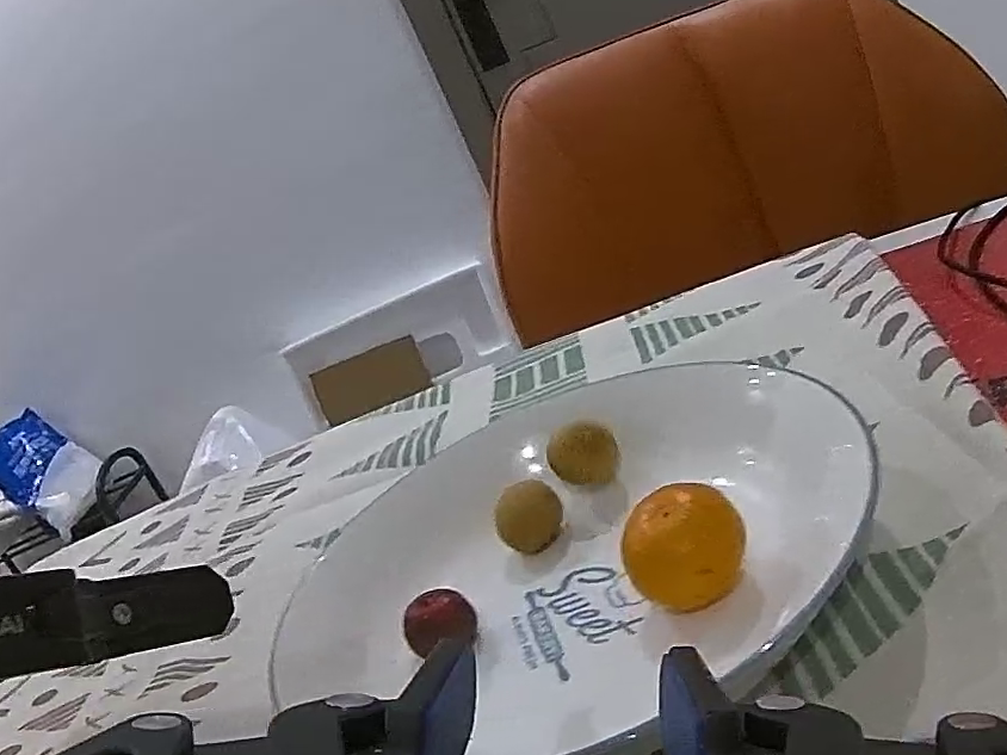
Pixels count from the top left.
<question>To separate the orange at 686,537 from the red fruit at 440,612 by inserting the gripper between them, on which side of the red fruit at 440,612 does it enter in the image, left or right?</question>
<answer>Right.</answer>
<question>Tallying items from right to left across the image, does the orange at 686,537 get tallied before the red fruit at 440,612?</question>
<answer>Yes.</answer>
